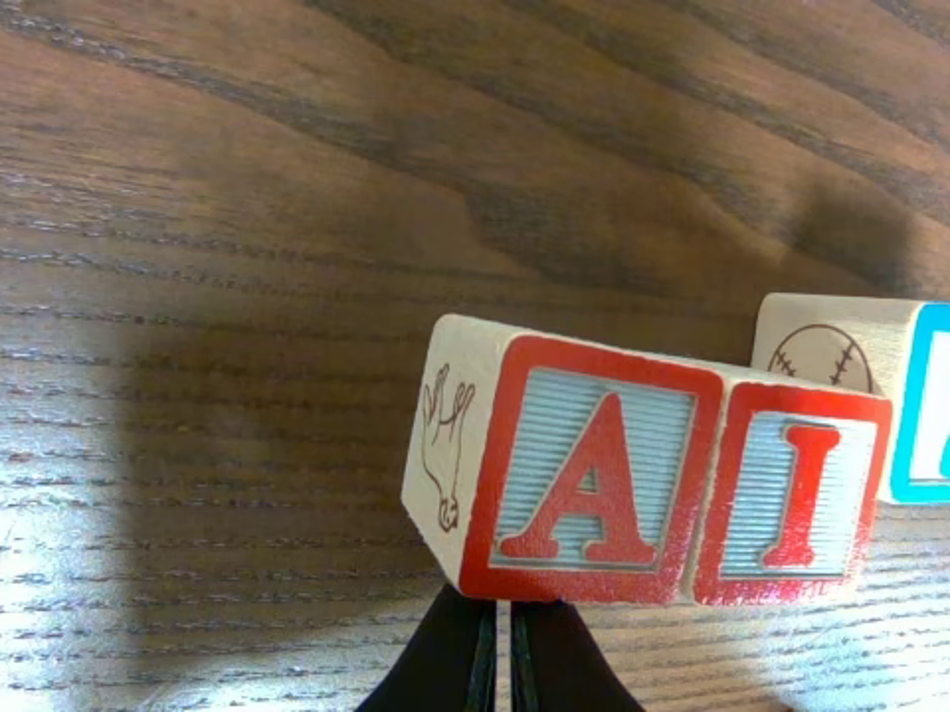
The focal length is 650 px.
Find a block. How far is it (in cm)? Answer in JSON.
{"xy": [945, 356], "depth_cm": 9.1}
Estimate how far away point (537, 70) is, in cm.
9.6
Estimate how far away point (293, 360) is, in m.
0.089
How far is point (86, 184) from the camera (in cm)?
7.8
